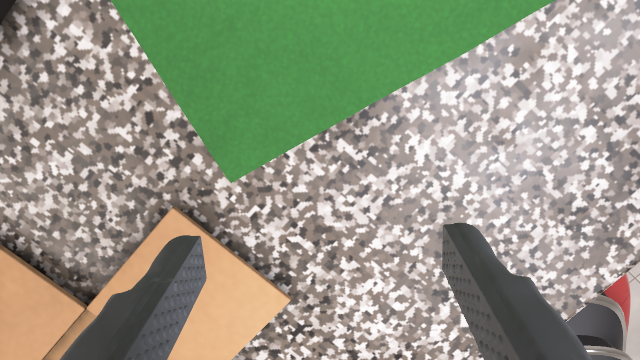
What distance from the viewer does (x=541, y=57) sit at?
0.233m

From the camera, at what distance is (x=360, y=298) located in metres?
0.274

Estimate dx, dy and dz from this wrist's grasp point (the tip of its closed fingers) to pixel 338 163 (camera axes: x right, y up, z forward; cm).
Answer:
(0.9, 3.3, 8.4)

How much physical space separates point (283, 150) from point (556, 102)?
136 millimetres

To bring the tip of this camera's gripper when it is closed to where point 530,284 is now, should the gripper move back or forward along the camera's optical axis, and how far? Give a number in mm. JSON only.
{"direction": "back", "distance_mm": 45}

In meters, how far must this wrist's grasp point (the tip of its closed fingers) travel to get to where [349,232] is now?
0.097

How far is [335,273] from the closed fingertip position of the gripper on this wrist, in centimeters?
10.7

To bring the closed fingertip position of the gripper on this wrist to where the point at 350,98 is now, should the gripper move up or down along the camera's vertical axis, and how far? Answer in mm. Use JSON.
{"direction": "up", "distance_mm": 64}

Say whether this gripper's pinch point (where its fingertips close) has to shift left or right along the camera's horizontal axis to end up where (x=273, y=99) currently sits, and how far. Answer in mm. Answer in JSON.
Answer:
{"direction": "left", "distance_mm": 24}

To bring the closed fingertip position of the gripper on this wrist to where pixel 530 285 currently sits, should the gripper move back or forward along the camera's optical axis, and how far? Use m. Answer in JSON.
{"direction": "back", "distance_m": 0.046}

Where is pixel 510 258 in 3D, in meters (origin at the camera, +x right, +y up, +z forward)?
(0.103, -0.043, 0.265)

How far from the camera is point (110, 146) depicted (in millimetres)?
250

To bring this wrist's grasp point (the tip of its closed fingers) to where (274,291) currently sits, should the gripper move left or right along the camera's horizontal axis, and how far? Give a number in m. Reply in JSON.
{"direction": "left", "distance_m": 0.025}

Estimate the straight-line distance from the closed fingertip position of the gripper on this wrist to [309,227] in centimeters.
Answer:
9.5

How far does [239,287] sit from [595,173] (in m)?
0.194

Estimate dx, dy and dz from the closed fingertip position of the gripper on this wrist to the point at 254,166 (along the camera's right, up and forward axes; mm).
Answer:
(-34, 31, 84)

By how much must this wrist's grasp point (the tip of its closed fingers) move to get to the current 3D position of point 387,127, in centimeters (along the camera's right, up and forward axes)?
(3.3, 5.1, 7.8)

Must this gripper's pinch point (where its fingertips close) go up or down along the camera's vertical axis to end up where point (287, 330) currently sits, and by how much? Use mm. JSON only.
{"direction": "down", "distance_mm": 62}

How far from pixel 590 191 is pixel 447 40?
0.359 feet

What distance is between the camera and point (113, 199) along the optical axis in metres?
0.259
